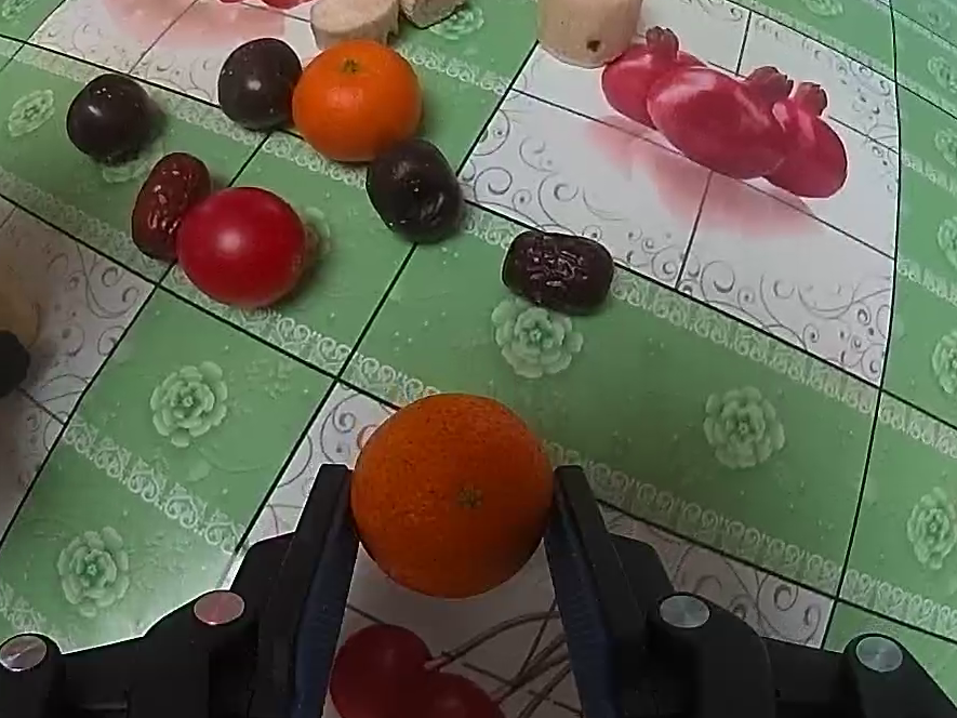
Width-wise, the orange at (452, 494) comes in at 1.3 inches.
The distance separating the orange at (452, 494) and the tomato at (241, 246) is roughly 3.2 inches.
